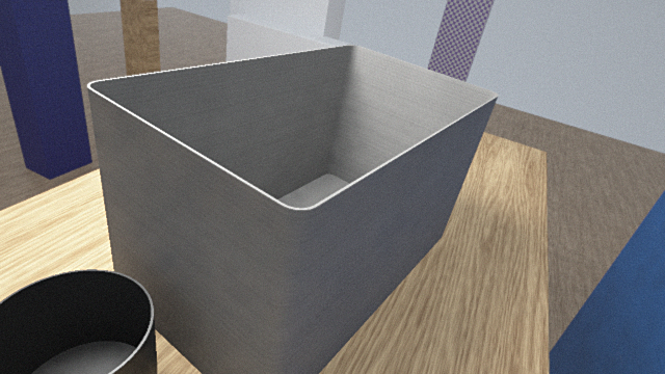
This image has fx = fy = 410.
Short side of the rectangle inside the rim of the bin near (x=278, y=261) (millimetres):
202
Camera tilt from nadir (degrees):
59
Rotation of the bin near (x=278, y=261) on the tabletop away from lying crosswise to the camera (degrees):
54
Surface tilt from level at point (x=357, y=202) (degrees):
90
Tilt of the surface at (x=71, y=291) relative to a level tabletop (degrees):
90
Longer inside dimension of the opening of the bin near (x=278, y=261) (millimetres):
352
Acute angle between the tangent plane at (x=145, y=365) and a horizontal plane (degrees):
90
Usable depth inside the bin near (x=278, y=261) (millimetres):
202
